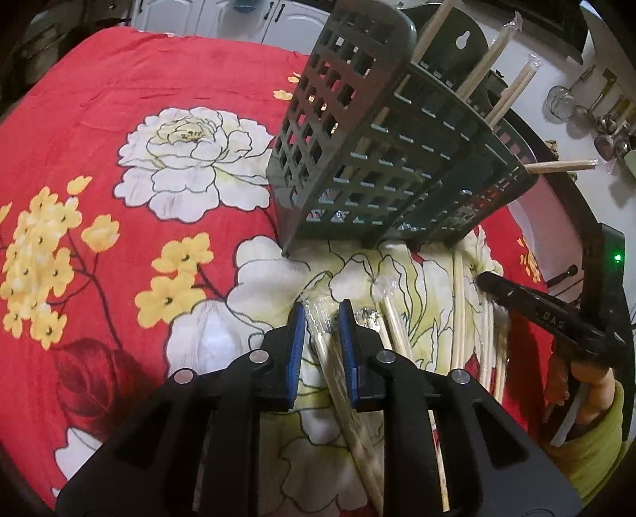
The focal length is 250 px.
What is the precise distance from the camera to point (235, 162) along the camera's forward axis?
0.140m

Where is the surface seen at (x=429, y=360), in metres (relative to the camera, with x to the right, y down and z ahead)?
(0.068, 0.065, 0.128)

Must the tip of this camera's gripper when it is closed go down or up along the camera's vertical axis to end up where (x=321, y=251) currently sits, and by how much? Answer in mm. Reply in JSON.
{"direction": "up", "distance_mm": 36}

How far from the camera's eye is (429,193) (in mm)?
122

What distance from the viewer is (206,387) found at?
6.3 centimetres

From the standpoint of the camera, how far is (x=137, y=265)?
0.089 m

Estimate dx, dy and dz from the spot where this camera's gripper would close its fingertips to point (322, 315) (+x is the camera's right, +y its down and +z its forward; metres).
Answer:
(0.003, -0.005, -0.014)

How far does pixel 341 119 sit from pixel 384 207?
60 millimetres

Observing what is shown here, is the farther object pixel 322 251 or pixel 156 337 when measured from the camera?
pixel 322 251

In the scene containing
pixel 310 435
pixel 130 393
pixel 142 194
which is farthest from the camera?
pixel 142 194

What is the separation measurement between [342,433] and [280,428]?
0.096 feet

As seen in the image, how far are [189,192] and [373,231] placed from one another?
10.9 centimetres

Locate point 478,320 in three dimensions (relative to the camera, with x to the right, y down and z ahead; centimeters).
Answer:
(13.7, 5.7, 17.1)

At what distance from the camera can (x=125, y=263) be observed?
0.285 ft

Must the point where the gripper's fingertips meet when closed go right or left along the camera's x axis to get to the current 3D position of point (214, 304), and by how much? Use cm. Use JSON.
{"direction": "left", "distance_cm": 4.3}

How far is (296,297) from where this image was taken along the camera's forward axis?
0.377ft

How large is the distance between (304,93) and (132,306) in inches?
4.99

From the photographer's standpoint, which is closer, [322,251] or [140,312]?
[140,312]

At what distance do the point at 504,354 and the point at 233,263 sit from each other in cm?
23.6

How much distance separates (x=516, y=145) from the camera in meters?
0.139

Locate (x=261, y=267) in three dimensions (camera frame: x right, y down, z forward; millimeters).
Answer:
(-27, 7, 115)

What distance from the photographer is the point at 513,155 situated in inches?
4.06

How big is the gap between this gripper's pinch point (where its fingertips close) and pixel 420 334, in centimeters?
6.5

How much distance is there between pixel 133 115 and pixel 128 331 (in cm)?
15.4

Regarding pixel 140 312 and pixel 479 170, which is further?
pixel 479 170

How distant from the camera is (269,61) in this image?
10.00 inches

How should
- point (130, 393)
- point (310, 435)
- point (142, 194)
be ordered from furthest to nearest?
1. point (142, 194)
2. point (310, 435)
3. point (130, 393)
